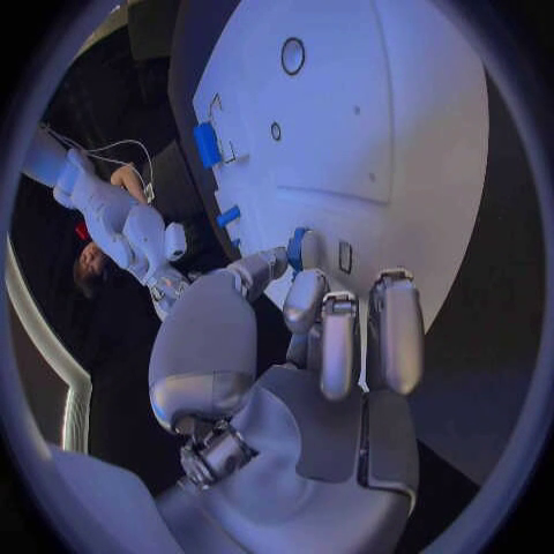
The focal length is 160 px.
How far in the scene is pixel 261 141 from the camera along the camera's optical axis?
0.125 meters

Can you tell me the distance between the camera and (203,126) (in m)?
0.179

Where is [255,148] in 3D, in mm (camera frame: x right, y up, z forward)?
(-24, 105, 137)

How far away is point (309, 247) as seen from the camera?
0.427 feet

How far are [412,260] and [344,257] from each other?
54 mm

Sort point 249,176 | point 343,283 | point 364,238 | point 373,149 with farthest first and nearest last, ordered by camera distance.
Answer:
point 249,176
point 343,283
point 364,238
point 373,149

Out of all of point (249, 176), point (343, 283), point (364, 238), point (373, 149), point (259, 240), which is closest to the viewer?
point (373, 149)

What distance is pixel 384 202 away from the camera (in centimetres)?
7.4

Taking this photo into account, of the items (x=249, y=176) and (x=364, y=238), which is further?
(x=249, y=176)

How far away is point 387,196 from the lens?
70 millimetres

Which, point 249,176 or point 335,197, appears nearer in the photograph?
point 335,197

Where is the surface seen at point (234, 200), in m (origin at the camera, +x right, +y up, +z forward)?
(-0.071, 0.100, 0.236)

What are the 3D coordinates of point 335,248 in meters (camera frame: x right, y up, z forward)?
(0.047, 0.019, 0.124)

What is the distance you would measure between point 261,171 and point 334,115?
97mm

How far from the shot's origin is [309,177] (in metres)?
0.108

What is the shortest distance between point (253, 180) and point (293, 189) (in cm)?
6.8

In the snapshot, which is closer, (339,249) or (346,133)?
(346,133)

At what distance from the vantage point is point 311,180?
0.108 m

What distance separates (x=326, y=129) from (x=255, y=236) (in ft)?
0.543

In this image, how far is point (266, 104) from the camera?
0.097 metres

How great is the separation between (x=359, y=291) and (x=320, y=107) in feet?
0.378

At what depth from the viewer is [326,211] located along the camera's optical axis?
4.51 inches
